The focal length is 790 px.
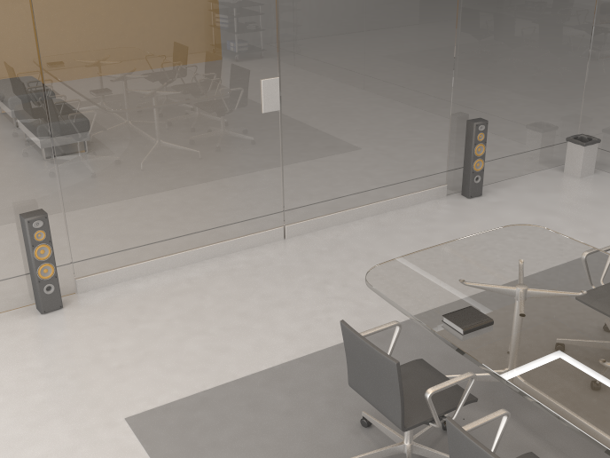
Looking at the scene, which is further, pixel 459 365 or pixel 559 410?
pixel 459 365

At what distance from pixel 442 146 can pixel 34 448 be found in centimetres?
435

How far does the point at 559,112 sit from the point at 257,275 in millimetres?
3672

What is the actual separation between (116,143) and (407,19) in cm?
254

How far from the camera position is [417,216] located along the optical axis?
6.80 metres

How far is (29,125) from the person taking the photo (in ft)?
16.5

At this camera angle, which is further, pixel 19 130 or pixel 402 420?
pixel 19 130

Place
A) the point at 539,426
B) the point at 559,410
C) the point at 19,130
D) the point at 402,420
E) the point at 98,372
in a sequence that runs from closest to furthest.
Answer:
the point at 559,410
the point at 402,420
the point at 539,426
the point at 98,372
the point at 19,130

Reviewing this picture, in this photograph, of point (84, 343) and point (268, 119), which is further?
point (268, 119)

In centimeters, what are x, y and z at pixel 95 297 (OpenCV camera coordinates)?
(-148, 49, 553)

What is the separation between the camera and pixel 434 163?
275 inches

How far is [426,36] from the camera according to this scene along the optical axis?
6.47m

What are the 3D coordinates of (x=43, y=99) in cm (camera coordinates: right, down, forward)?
(-167, -82, 502)

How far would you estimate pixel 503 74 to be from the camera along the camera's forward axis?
23.2 feet

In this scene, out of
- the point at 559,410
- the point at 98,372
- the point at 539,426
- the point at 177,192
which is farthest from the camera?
the point at 177,192

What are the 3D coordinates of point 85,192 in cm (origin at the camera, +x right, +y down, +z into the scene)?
(-150, -25, 537)

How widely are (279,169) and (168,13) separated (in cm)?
149

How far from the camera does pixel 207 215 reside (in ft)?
19.5

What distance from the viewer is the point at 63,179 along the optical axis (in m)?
5.26

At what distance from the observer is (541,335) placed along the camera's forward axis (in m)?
3.62

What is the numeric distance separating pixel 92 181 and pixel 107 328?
1018 millimetres

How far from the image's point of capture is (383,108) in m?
6.48

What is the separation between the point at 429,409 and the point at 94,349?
2.31 metres
